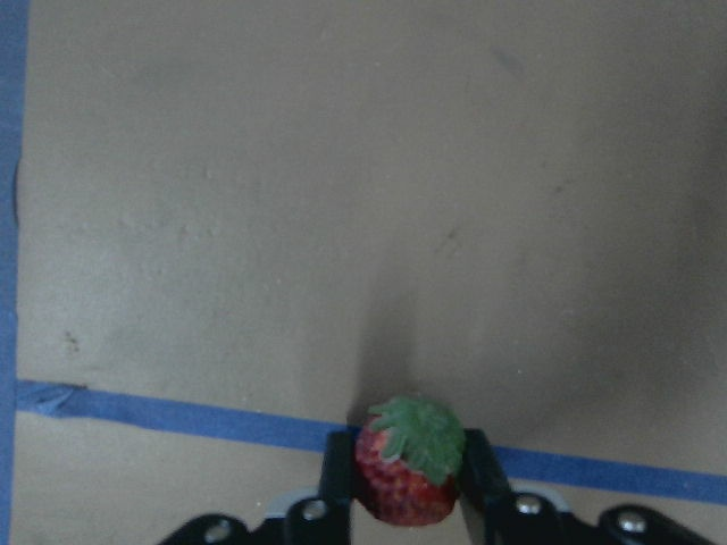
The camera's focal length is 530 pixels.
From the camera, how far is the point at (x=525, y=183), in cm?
Approximately 14.5 cm.
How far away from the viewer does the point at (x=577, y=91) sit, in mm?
141 mm from the camera.
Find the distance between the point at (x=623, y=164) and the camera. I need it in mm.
That's 145 mm.
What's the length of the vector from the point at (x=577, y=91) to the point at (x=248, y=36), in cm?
approx 8.8 cm
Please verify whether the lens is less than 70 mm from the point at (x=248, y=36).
no
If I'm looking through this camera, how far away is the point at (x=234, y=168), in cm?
About 14.4 cm.
